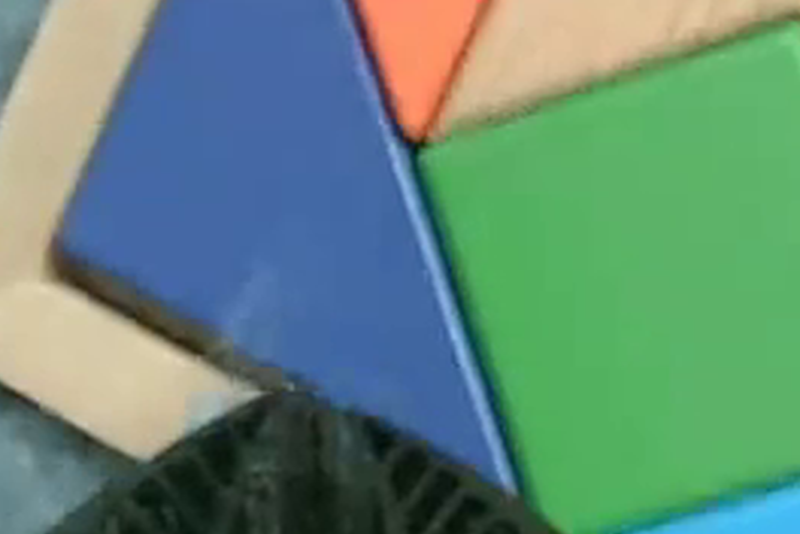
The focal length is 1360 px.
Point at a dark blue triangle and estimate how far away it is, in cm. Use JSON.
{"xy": [246, 189], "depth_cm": 12.1}
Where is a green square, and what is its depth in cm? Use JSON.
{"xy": [665, 247], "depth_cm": 11.4}
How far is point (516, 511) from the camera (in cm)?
10.4
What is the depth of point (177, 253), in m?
0.123
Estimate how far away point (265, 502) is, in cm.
11.0
